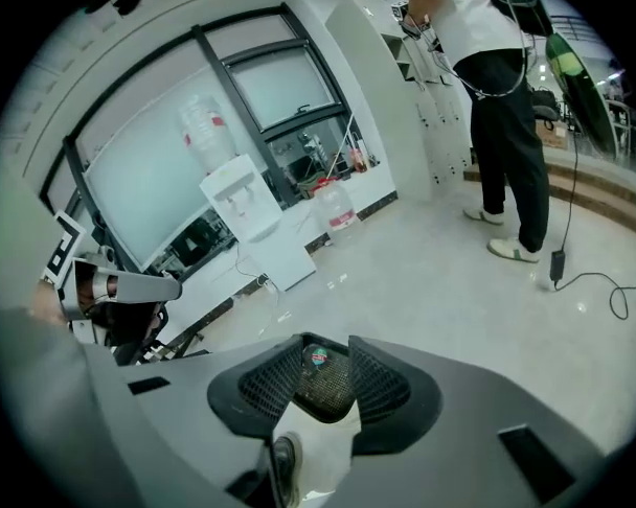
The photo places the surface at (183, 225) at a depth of 122 centimeters.
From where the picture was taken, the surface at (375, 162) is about 133 centimeters away.
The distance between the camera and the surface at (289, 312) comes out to 91 centimeters.
